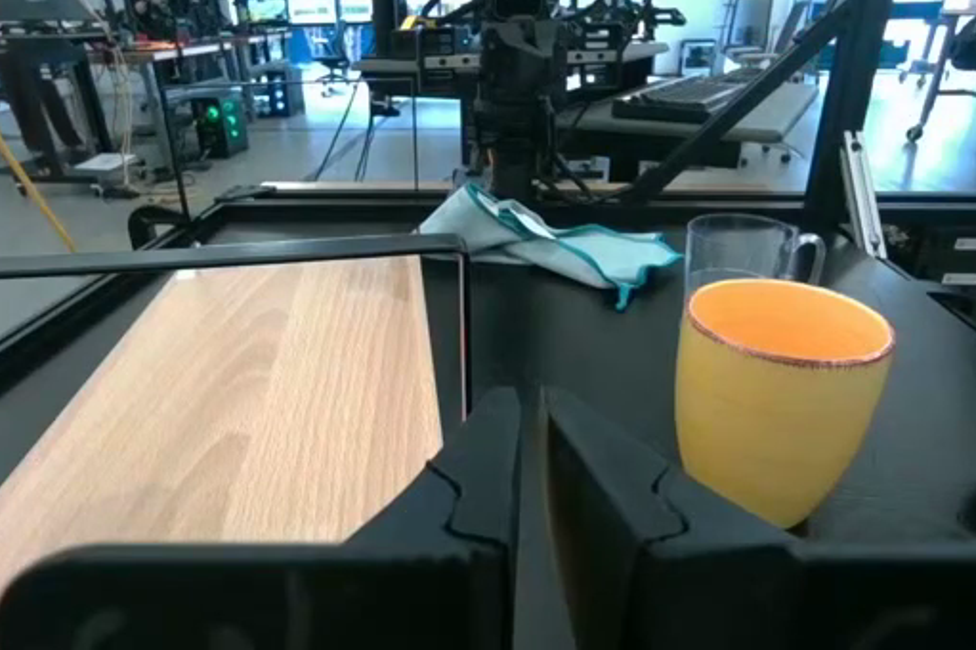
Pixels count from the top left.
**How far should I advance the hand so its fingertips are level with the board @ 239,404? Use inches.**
Looks like 7.9 in.

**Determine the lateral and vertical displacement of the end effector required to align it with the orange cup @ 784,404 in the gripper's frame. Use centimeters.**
Shift 11.5 cm right and 6.5 cm down.

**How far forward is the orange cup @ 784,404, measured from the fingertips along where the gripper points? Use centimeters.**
Roughly 12.5 cm.

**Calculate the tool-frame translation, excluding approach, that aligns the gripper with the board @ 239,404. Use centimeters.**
You'd move 13.8 cm left and 10.6 cm down.

